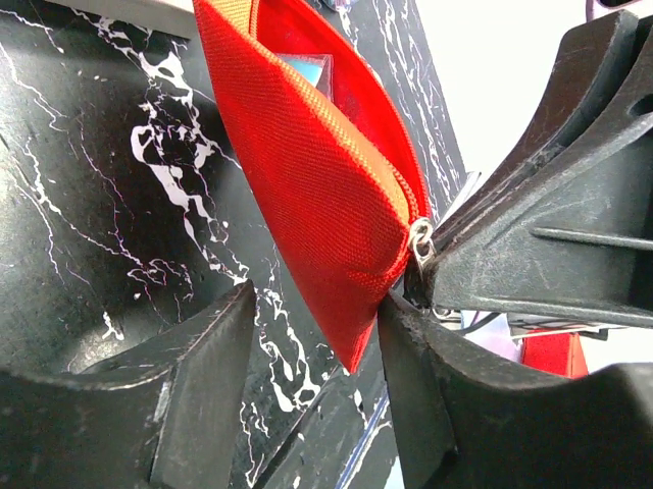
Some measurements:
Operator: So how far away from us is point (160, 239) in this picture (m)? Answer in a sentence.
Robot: That's 0.215 m.
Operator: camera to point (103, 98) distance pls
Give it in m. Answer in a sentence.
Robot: That's 0.200 m.
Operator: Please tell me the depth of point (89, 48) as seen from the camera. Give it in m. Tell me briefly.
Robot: 0.197 m.
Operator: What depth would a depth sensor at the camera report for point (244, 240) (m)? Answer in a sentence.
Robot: The depth is 0.262 m.
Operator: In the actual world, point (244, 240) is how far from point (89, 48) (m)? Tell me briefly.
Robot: approx 0.133 m
